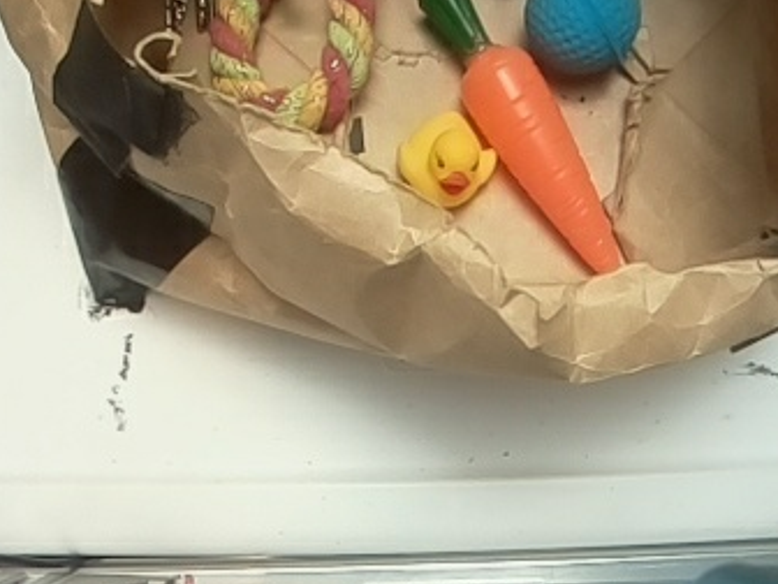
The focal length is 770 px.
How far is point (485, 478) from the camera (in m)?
0.279
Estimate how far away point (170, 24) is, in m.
0.289
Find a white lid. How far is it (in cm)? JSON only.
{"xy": [443, 450], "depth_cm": 28.0}
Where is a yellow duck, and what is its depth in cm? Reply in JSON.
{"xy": [450, 158], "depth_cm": 26.1}
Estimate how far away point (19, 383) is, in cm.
28.4
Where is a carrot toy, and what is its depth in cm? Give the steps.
Pixel: (542, 156)
Edge pixels: (490, 145), (557, 105)
Size in pixels = sqrt((557 - 490)^2 + (145 - 105)^2) = 78 px
Real size ≈ 2.7 cm
Depth = focal length * real size / size in pixels = 770 * 2.7 / 78 = 26.7 cm
